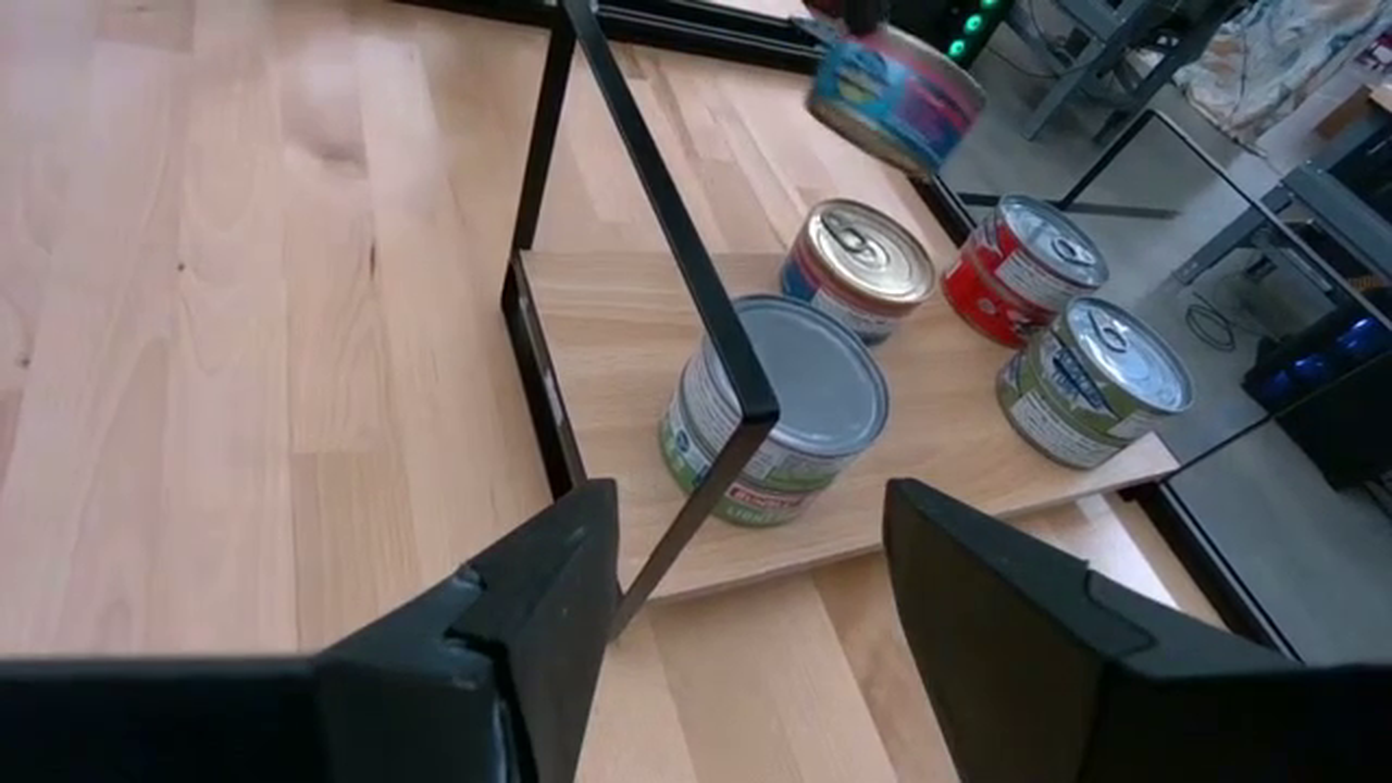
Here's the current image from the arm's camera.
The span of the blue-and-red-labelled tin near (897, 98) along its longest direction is 0.079m.
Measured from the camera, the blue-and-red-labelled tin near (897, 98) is 0.330m away.
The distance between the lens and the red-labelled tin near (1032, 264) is 0.438m.
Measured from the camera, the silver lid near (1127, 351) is 0.409m away.
